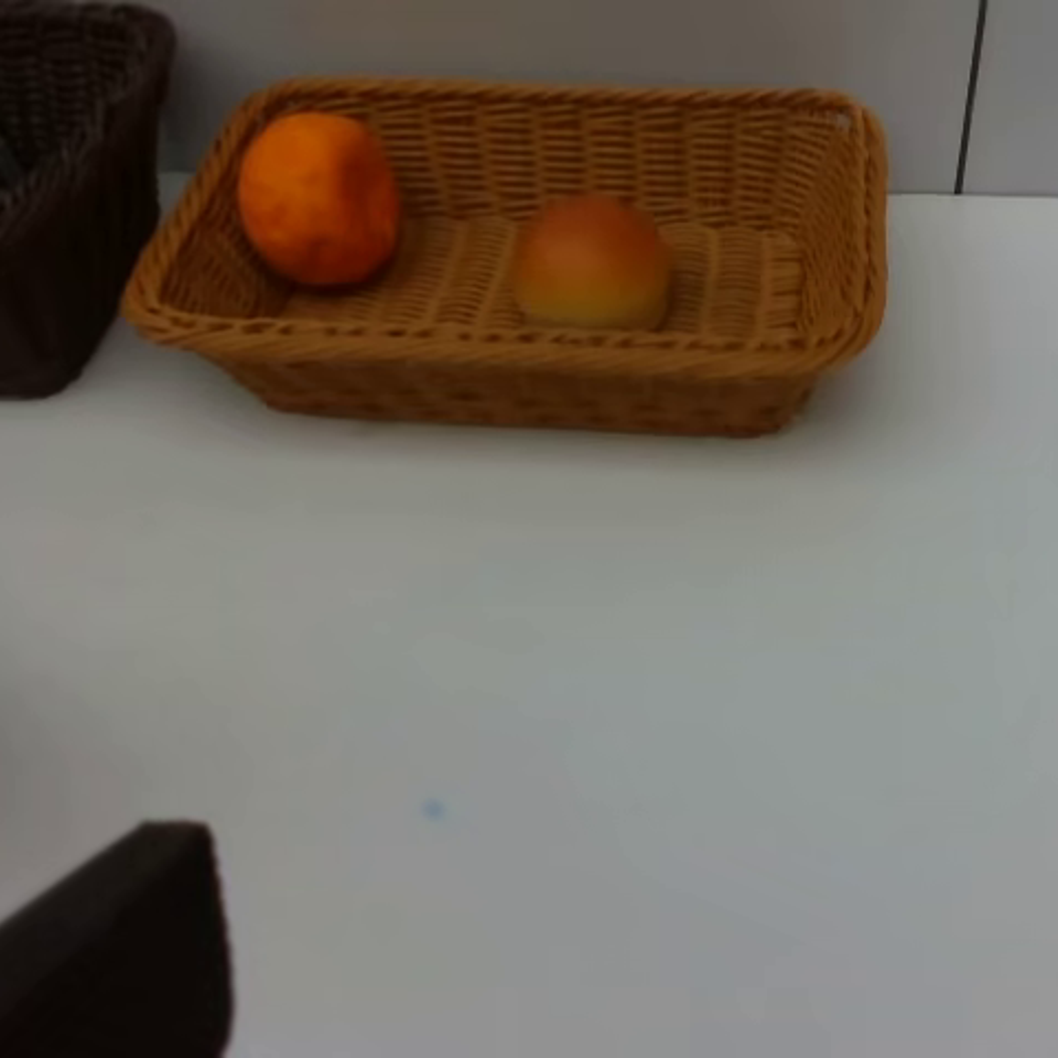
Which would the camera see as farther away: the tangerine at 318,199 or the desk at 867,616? tangerine
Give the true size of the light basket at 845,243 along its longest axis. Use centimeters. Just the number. 29.4
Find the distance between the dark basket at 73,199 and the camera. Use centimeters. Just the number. 53.0
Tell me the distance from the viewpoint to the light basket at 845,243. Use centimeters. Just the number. 54.8
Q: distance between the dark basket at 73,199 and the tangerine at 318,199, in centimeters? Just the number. 9.4
